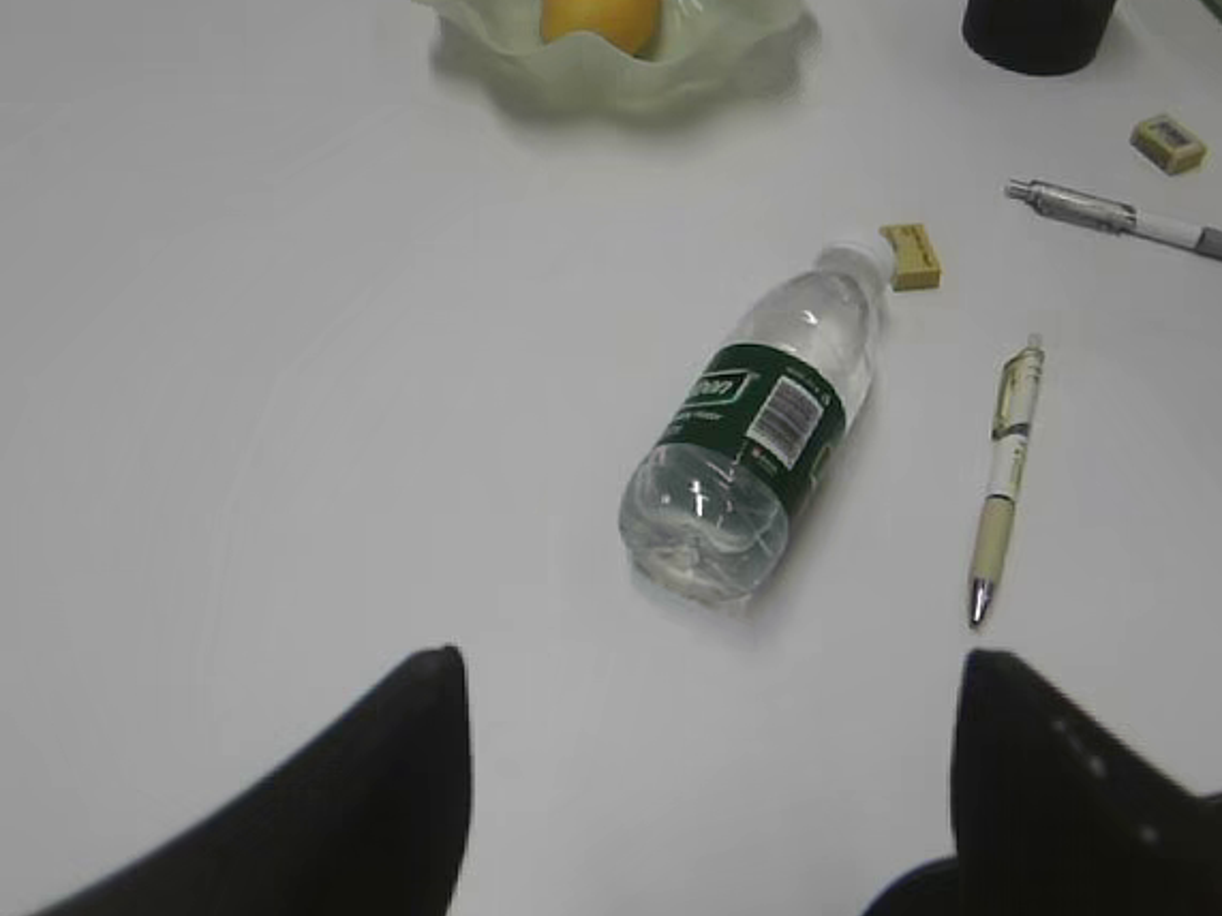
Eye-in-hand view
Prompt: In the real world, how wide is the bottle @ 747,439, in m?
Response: 0.056m

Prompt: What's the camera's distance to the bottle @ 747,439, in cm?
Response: 35.6cm from the camera.

